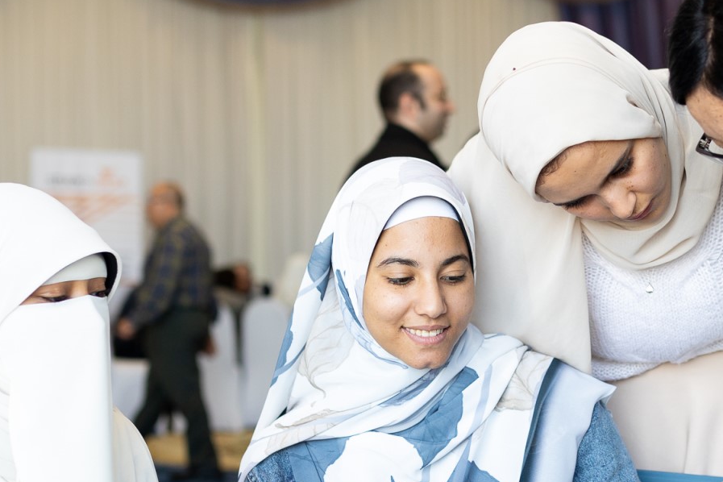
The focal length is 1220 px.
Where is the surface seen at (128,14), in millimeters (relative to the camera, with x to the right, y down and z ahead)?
(-1526, -1487, 8379)

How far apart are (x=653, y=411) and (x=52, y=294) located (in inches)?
36.0

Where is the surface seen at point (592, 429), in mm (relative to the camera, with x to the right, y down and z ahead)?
(329, 268, 1706)

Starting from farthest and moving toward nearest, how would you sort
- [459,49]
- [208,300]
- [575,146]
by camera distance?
[459,49], [208,300], [575,146]

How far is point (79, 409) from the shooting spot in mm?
1592

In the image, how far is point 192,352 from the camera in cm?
585

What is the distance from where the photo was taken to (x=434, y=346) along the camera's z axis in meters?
1.68

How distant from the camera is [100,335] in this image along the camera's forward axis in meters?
1.67

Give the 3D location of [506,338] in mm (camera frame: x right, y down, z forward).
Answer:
(213, 144, 1775)

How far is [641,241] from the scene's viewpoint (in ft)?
5.84

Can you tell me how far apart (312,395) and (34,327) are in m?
0.38

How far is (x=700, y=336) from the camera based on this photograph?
1.82 metres

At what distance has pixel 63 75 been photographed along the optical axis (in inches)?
330

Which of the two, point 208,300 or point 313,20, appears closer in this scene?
point 208,300

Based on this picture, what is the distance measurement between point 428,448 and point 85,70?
7.12 metres

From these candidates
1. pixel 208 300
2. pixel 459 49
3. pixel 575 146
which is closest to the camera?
pixel 575 146

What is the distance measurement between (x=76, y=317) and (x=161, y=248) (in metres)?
4.16

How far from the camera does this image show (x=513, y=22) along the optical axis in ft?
26.9

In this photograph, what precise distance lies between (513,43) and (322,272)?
44cm

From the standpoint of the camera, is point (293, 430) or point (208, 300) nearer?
point (293, 430)

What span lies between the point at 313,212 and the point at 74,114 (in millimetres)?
1695

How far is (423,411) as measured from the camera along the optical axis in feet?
5.54

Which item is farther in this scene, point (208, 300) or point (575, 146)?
point (208, 300)
